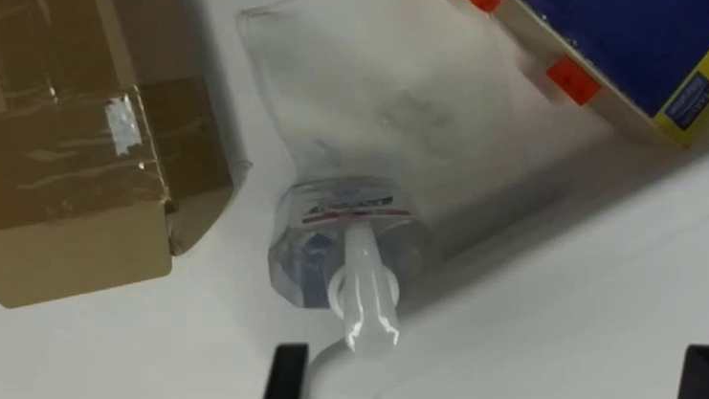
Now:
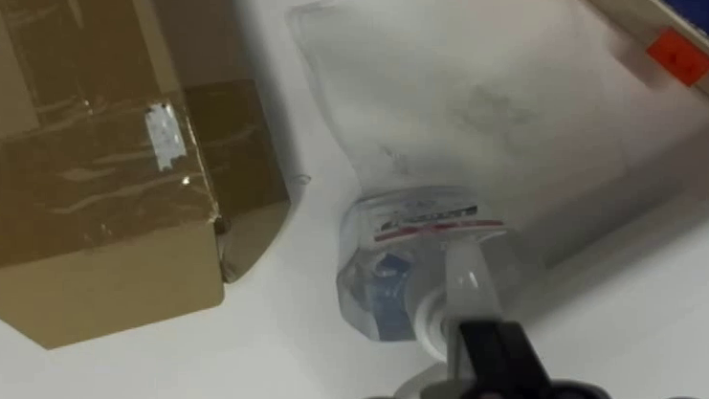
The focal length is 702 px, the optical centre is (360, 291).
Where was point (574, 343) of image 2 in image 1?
[464, 317]
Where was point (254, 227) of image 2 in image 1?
[200, 208]
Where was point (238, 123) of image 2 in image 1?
[189, 117]
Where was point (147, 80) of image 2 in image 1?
[109, 76]
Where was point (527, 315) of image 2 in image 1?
[429, 293]
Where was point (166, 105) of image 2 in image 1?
[124, 99]
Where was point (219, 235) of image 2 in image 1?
[168, 215]
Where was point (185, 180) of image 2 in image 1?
[140, 165]
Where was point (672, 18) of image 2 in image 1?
[566, 48]
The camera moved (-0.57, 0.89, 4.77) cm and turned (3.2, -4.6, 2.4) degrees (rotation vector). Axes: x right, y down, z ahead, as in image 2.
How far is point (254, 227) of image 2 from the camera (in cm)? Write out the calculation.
Same point in image 1: (200, 208)
Lens distortion: small
Without the rotation = (200, 208) rotated by (-3.2, 4.6, -2.4) degrees = (257, 254)
Parallax in y = 254 − 227 = 27 px
Pixels from centre = 254 − 291 = -37 px
Depth = (focal length × move down − pixels from centre × move ahead) / parallax = (702 × 0.89 − (-37) × 4.77) / 27 = (624.78 − (-176.49)) / 27 = 801.27 / 27 = 29.7 cm
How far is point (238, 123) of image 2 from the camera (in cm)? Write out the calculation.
Same point in image 1: (189, 117)
Lens distortion: small
Without the rotation = (189, 117) rotated by (-3.2, 4.6, -2.4) degrees = (243, 166)
Parallax in y = 166 − 123 = 43 px
Pixels from centre = 166 − 291 = -125 px
Depth = (focal length × move down − pixels from centre × move ahead) / parallax = (702 × 0.89 − (-125) × 4.77) / 43 = (624.78 − (-596.25)) / 43 = 1221.03 / 43 = 28.4 cm
